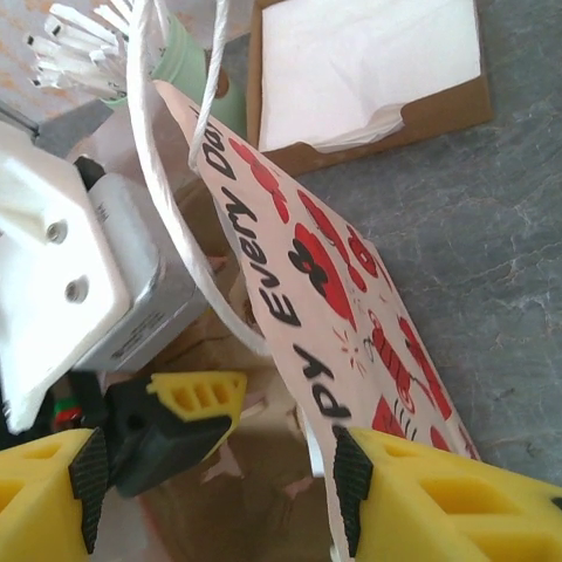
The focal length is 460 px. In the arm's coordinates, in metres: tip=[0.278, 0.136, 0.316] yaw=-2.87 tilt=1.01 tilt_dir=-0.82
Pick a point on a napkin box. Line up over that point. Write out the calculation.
Napkin box: pixel (364, 70)
Spot straight below the gripper: (474, 461)
Gap right in the image ≈ -0.016 m
Gap up in the image ≈ 0.327 m
Image right, in the arm's axes = (cos(yaw), sin(yaw)) = (cos(-2.87), sin(-2.87)) = (-0.963, -0.268)
Image up, in the arm's axes = (-sin(yaw), cos(yaw)) = (0.268, -0.963)
Move = gap right × image right + gap up × image up = -0.016 × (-0.963, -0.268) + 0.327 × (0.268, -0.963) = (0.103, -0.311) m
Target = tip + move = (0.278, 0.136) + (0.103, -0.311) = (0.381, -0.175) m
Length of the move = √(0.103² + (-0.311)²) = 0.328 m
Lined up before moving (within 0.02 m)? 0.328 ≥ 0.02, so no
